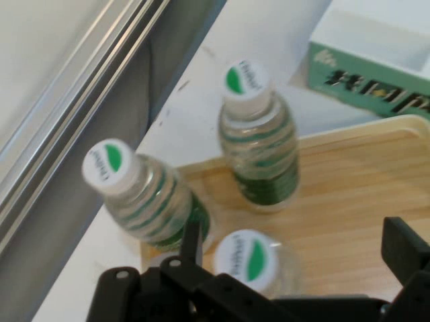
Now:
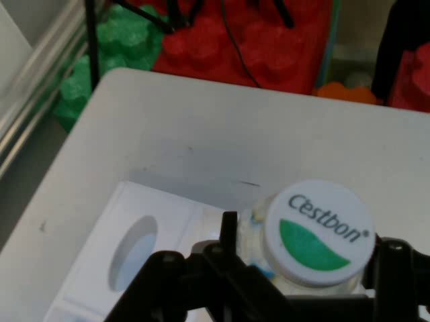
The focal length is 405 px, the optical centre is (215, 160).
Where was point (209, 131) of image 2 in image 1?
out of view
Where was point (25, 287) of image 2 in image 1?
[256, 32]
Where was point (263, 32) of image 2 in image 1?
out of view
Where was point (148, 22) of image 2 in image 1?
out of view
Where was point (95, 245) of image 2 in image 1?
out of view
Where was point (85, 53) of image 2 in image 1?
out of view
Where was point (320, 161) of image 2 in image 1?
out of view
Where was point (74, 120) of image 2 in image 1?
out of view
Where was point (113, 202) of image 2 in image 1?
out of view
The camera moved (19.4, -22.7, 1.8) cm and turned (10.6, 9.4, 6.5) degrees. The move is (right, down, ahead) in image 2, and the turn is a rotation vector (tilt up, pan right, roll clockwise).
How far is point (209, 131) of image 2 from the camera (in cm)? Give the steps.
Match in image 1: out of view, so can't triangulate
Depth ≈ 61.0 cm
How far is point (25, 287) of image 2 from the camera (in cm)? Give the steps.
Match in image 1: (256, 32)
Lens distortion: small
Corrected for the turn = (256, 32) rotated by (-10.6, -9.4, -6.5) degrees = (179, 111)
Disparity in y = 111 − 287 = -176 px
Pixels from centre = 111 − 160 = -49 px
Depth = (focal length × move down − pixels from centre × move ahead) ÷ disparity = (405 × (-22.7) − (-49) × 1.8) ÷ (-176) = (-9193.5 − (-88.2)) ÷ (-176) = -9105.3 ÷ (-176) = 51.7 cm
